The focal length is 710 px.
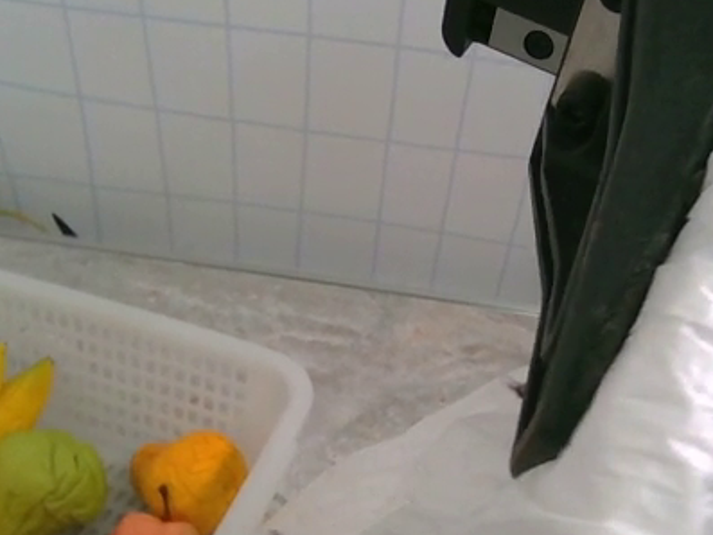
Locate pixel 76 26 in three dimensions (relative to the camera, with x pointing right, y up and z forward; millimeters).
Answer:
(-244, 209, 654)

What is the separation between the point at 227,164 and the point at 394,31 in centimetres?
20.9

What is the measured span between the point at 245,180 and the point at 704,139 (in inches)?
26.47

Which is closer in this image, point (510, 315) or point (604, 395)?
point (604, 395)

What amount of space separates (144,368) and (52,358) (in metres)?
0.069

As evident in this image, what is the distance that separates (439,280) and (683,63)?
0.684 meters

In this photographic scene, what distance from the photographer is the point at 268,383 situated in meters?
0.425

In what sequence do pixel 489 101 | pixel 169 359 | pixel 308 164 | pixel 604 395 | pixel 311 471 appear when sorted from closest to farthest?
pixel 604 395 < pixel 169 359 < pixel 311 471 < pixel 489 101 < pixel 308 164

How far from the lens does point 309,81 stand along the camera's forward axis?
65.0 centimetres

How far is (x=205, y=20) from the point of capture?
0.635m

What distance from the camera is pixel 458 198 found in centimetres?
69.0

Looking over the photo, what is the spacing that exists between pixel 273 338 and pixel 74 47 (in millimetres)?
319

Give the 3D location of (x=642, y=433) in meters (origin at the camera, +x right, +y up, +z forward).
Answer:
(0.023, -0.014, 0.055)

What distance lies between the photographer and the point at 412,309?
64.7cm

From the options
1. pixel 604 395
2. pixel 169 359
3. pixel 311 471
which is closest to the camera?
pixel 604 395

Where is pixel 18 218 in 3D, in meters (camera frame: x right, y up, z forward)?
(-0.357, 0.051, 0.781)

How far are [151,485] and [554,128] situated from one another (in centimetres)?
36.5

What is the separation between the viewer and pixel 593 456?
5.7 centimetres

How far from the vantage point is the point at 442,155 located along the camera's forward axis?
669 mm

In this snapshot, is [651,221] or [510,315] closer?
[651,221]

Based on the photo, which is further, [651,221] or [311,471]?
[311,471]

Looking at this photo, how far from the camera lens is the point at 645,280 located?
6.1 cm

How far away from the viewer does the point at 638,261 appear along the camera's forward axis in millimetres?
61
